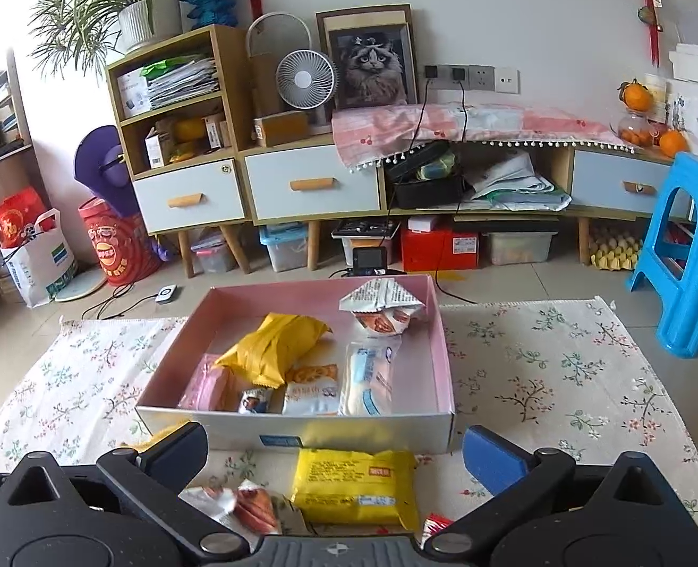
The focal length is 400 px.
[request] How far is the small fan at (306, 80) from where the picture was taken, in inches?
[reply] 41.2
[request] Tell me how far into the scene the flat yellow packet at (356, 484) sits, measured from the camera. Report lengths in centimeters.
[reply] 23.4
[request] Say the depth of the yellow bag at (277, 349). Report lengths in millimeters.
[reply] 329
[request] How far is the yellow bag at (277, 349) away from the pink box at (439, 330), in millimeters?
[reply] 141
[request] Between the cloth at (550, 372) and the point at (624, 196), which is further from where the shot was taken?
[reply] point at (624, 196)
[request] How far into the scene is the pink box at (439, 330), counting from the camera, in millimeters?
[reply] 339
